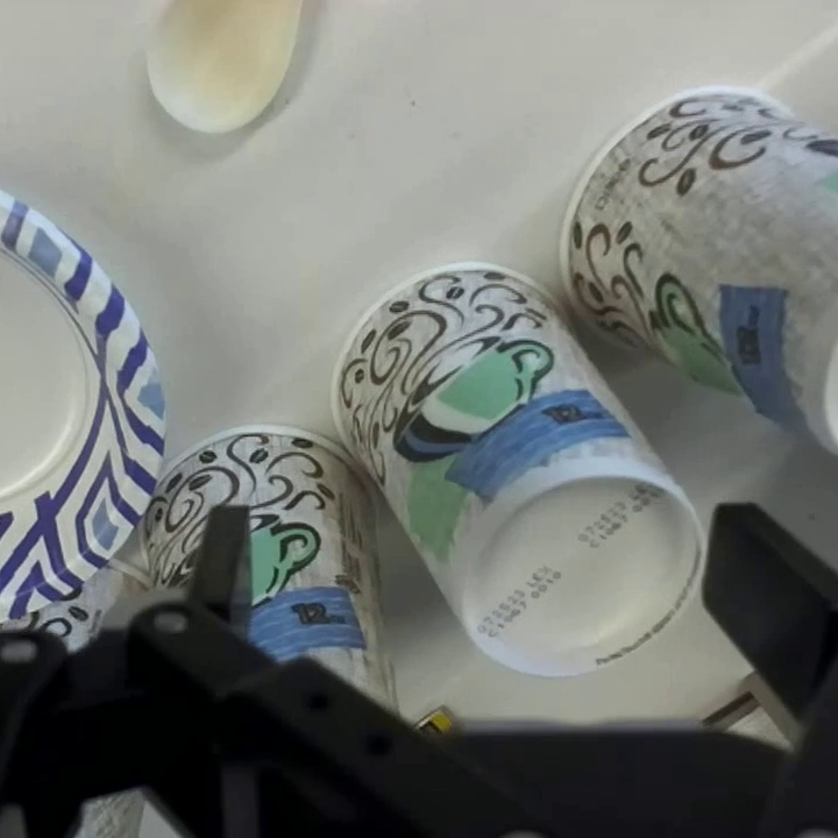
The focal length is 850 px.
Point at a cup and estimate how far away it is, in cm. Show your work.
Pixel: (487, 426)
Edges: (413, 540), (617, 399)
Apparent size = √((617 - 413)² + (540 - 399)²) = 248 px
Physical size ≈ 6.3 cm
Depth = focal length · physical size / apparent size = 850 · 6.3 / 248 = 21.6 cm
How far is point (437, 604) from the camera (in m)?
0.35
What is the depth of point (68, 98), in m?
0.24
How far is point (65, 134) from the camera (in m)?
0.24
